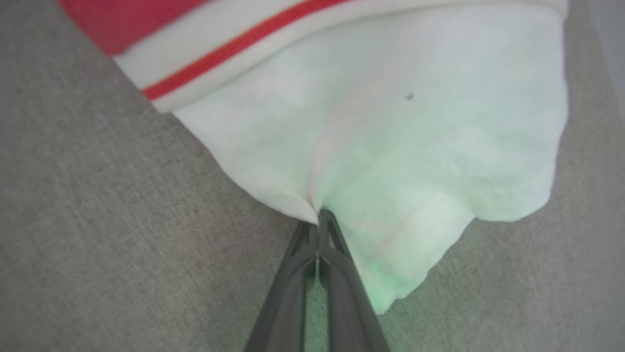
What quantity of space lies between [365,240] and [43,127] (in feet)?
0.40

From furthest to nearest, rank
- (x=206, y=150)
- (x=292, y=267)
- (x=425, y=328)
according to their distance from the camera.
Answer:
(x=425, y=328) → (x=206, y=150) → (x=292, y=267)

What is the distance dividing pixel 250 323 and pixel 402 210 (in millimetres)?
76

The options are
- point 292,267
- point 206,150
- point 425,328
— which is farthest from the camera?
point 425,328

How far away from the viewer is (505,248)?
5.14 inches

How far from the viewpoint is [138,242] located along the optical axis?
3.43 inches

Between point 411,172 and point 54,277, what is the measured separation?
0.448 feet

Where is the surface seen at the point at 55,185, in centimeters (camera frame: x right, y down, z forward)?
(-8.8, 0.3, 8.1)

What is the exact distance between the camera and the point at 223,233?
9.2 centimetres

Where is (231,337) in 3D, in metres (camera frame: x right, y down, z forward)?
(-0.031, 0.065, 0.096)

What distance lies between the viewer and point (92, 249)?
8.5cm

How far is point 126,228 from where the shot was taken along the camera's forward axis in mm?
86

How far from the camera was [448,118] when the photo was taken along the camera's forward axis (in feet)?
0.31

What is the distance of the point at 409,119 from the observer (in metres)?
0.09

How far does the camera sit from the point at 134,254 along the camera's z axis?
0.09m

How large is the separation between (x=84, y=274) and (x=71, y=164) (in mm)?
40

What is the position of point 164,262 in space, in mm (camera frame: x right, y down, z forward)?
(-54, 32, 89)

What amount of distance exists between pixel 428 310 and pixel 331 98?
0.11 metres

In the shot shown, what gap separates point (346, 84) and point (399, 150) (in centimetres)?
3.2

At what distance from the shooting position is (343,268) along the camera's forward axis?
67mm

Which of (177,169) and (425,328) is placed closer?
(177,169)

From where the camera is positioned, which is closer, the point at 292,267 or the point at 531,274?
the point at 292,267

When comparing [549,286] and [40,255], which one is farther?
[549,286]
